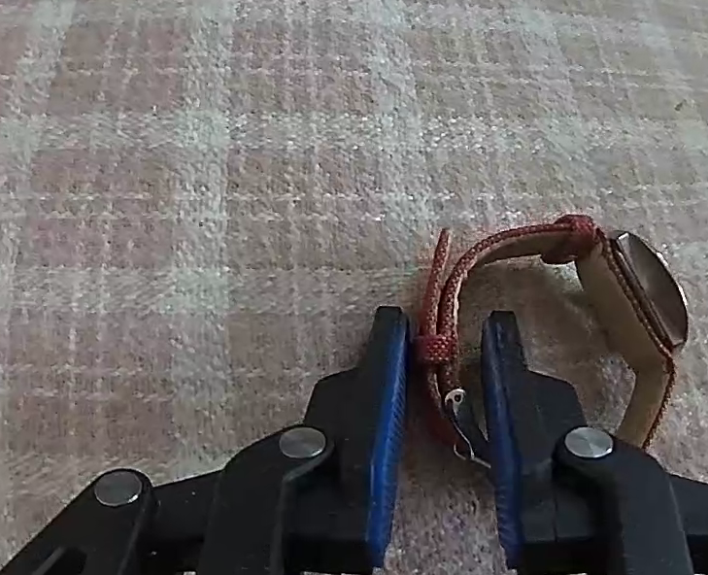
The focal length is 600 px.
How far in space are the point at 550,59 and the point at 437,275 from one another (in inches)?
3.37

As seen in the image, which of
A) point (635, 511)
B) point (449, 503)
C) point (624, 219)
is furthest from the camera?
point (624, 219)

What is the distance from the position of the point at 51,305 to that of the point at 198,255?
3.5 centimetres

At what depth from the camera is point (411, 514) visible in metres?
0.116

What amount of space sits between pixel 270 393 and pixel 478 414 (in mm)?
43

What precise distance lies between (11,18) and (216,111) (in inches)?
2.89

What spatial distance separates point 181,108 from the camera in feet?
0.452

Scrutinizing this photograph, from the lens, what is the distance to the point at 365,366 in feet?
0.344

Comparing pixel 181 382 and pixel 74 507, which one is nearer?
pixel 74 507

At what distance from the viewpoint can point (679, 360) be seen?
0.133m

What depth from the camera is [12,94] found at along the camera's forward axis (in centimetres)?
13.2

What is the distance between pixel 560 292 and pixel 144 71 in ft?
0.384

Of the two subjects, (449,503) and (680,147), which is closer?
(449,503)

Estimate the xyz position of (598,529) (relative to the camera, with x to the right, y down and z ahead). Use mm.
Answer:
(30, 32, 68)

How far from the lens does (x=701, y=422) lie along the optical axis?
5.03 inches

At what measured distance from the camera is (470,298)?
133 mm

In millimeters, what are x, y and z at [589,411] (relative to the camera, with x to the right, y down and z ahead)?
(52, 30, 127)

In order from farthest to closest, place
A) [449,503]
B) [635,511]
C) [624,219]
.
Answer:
1. [624,219]
2. [449,503]
3. [635,511]

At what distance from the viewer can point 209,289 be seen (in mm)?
125

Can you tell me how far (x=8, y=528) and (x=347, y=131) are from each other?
0.121 meters

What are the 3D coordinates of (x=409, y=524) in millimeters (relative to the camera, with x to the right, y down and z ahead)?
(10, 49, 115)

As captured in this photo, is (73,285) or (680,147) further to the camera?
(680,147)

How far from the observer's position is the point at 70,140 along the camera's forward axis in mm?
131
